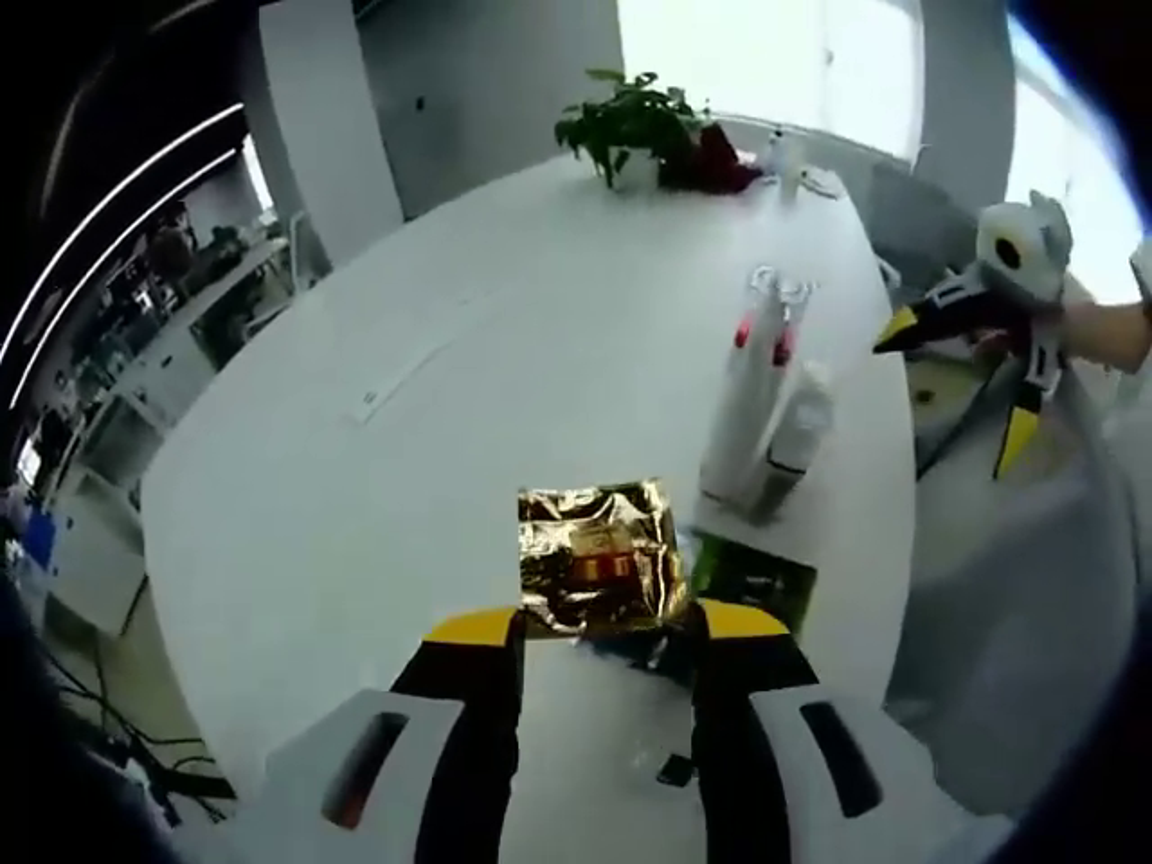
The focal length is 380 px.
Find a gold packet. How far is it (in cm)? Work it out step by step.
Pixel: (602, 575)
Edge pixels: (521, 566), (677, 553)
Apparent size = sqrt((677 - 521)**2 + (566 - 553)**2) = 157 px
Physical size ~ 5.9 cm
Distance = focal length * physical size / apparent size = 380 * 5.9 / 157 = 14.3 cm
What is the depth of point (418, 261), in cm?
68.0
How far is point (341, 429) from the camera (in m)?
0.391
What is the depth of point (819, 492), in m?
0.282
